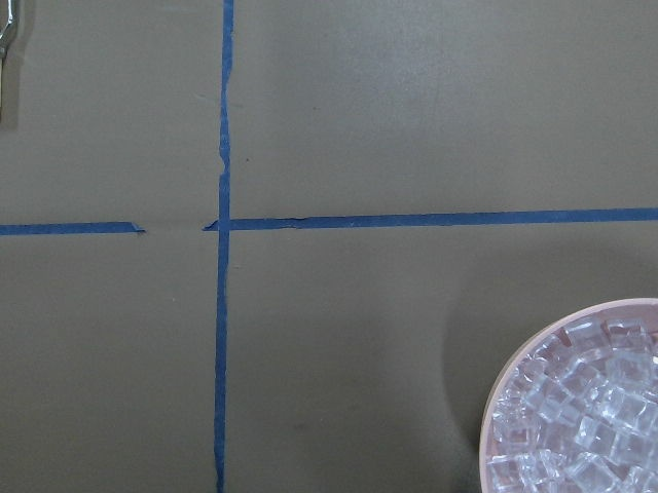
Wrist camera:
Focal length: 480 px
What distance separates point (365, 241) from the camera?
40.5 cm
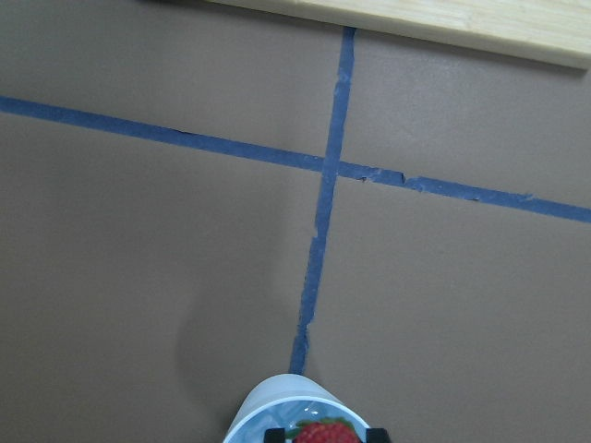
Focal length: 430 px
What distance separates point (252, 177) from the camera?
27.4 cm
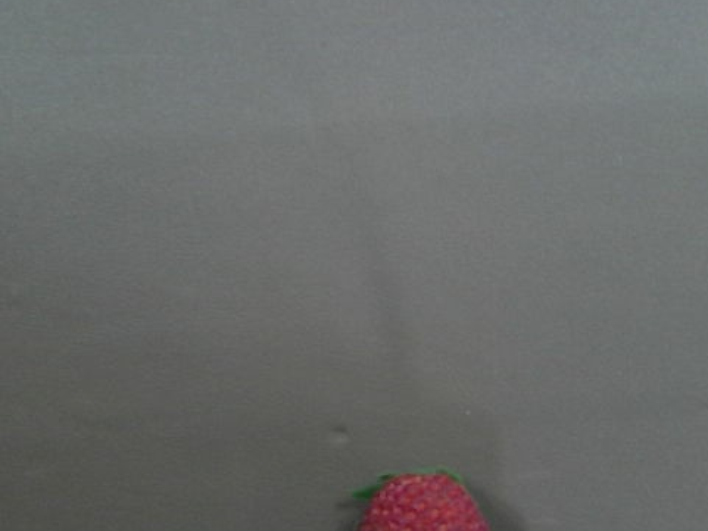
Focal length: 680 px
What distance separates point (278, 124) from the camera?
17.6 cm
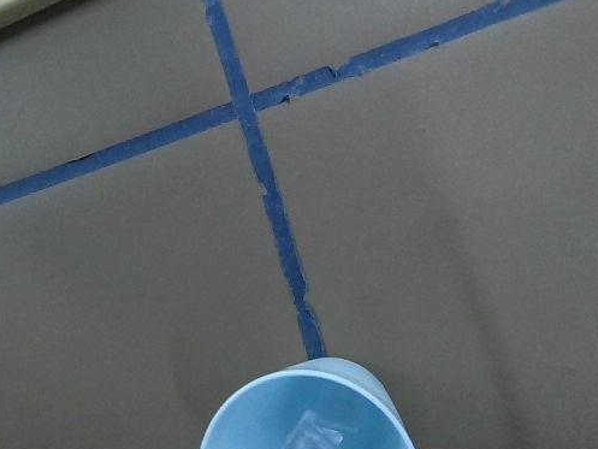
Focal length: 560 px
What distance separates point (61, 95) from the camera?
30.4 cm
